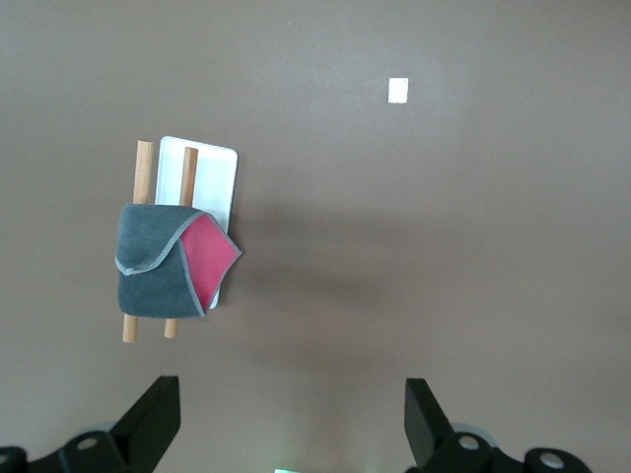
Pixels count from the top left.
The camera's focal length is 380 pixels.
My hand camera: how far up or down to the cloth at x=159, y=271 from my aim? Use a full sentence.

Looking through the wrist camera, the vertical separation between the gripper's forward line and the cloth at x=159, y=271 is 0.004 metres up.

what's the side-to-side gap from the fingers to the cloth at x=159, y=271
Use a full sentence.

Lining my fingers up with the cloth at x=159, y=271 takes a sideways move of 0.170 metres left.

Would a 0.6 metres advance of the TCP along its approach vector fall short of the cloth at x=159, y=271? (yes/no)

no

